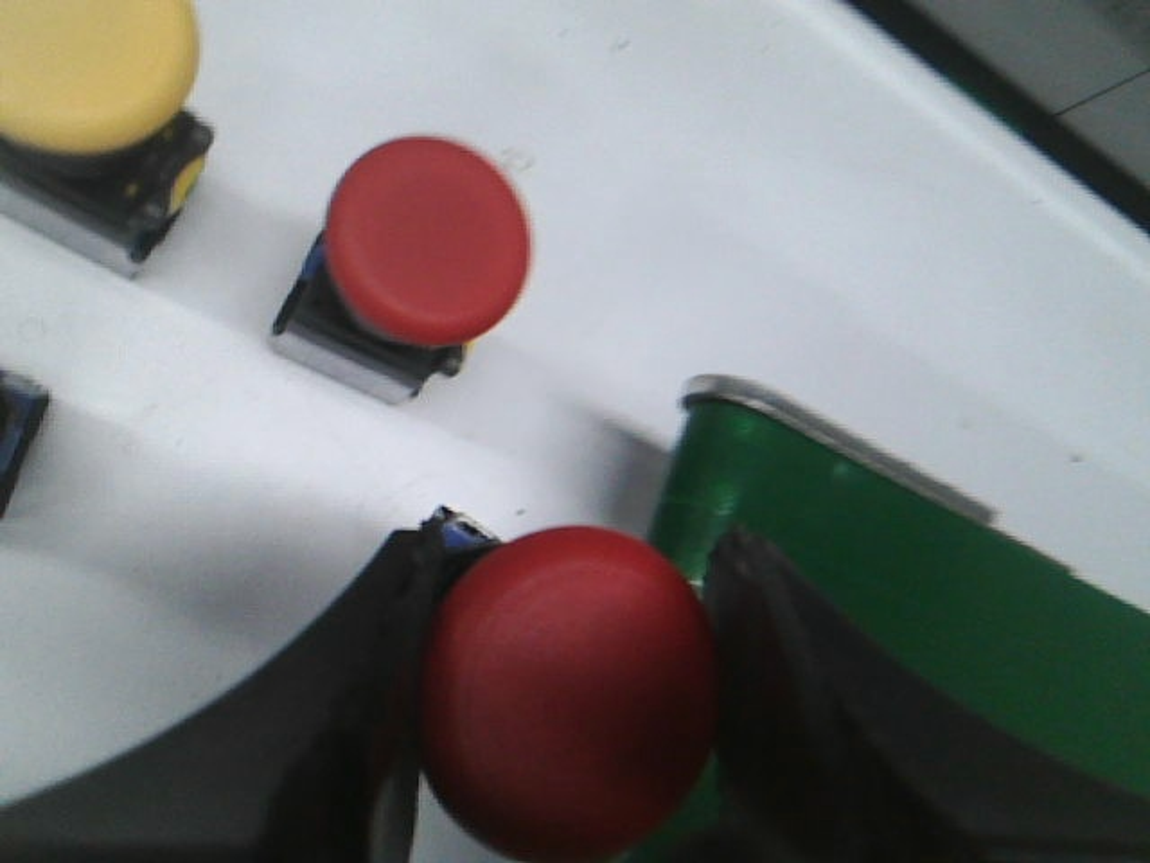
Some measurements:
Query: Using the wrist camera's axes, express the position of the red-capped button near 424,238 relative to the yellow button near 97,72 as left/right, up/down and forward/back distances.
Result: Right by 1.9 in; down by 0.9 in; forward by 0.8 in.
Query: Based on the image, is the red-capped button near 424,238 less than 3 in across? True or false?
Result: True.
